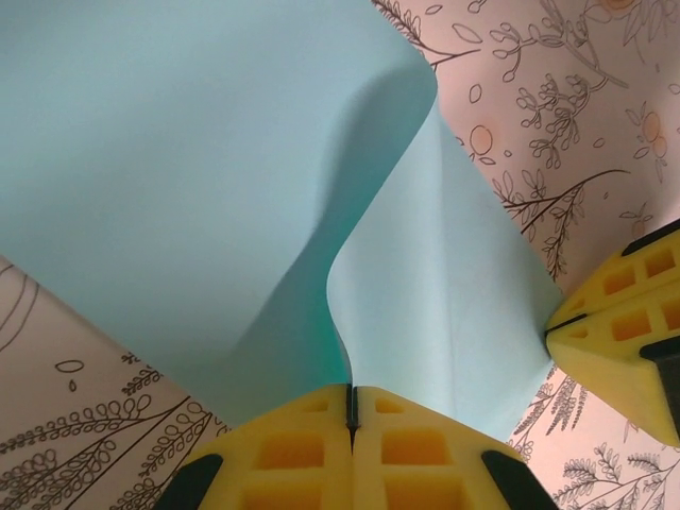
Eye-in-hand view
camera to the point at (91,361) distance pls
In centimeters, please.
8.2
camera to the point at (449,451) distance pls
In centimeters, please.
6.4
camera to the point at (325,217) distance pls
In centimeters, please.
10.3
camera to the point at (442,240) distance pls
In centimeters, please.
11.9
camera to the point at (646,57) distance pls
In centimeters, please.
16.3
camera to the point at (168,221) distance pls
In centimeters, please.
8.7
